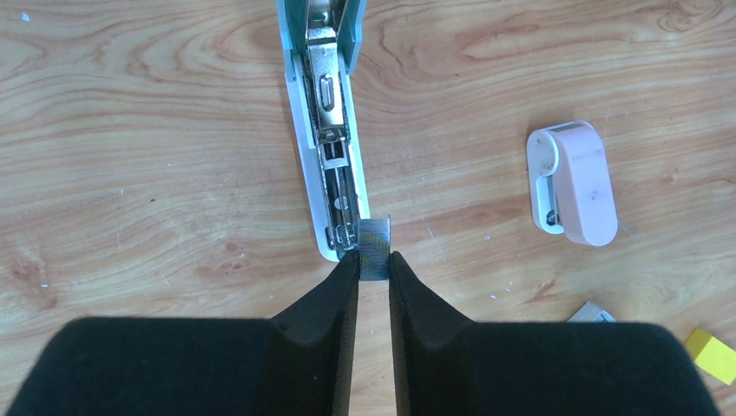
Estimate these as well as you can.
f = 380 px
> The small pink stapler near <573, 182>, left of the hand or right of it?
Hmm, right.
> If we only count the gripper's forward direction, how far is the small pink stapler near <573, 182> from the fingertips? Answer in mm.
That'd be 53 mm.
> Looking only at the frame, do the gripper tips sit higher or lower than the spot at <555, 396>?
In the frame, the gripper tips appear higher than the spot at <555, 396>.
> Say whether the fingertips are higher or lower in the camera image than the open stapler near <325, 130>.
The fingertips are lower in the camera image.
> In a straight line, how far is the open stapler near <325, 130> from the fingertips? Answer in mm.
About 58 mm straight-line.
